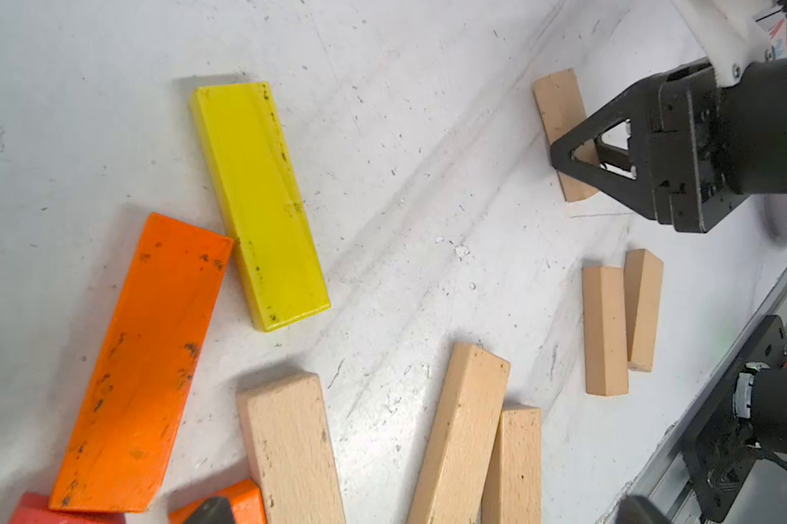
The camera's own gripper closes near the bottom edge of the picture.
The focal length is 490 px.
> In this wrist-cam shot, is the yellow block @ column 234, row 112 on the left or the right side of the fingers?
left
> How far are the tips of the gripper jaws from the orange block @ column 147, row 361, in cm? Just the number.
11.0
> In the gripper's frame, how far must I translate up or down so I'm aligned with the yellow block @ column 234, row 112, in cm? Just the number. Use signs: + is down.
-4.6
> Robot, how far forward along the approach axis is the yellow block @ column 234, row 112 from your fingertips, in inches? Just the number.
4.8
